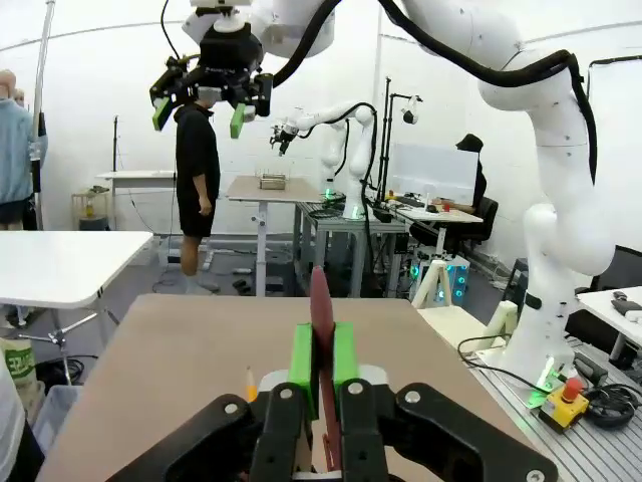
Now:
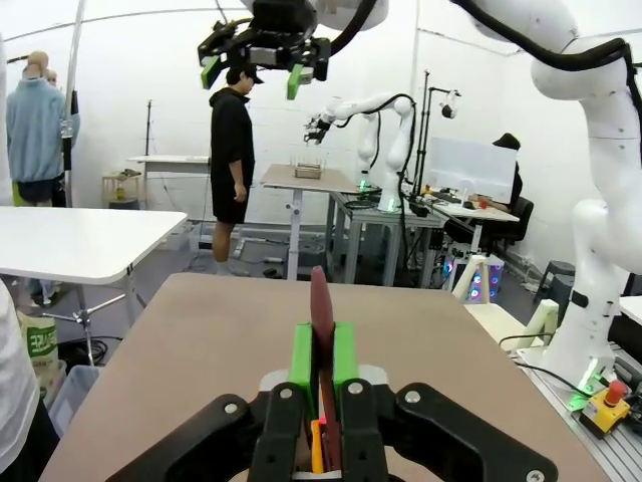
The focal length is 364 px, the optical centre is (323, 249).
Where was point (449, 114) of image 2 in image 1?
[411, 120]
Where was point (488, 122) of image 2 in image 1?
[451, 123]
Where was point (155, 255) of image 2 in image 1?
[125, 271]
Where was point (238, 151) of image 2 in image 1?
[201, 165]
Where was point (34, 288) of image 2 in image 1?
[9, 310]
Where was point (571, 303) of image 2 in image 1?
[525, 306]
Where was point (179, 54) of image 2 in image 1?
[143, 68]
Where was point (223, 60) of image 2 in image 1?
[174, 100]
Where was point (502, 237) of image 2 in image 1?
[468, 237]
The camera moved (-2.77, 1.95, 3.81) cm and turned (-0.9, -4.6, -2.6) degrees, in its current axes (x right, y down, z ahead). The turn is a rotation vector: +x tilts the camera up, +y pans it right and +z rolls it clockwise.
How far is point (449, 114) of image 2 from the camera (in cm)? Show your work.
Match in image 1: (411, 120)
Lens distortion: too large to triangulate
Estimated depth ≈ 256.7 cm
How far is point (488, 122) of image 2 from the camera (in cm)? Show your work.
Match in image 1: (451, 123)
Lens distortion: too large to triangulate
Estimated depth ≈ 395.7 cm
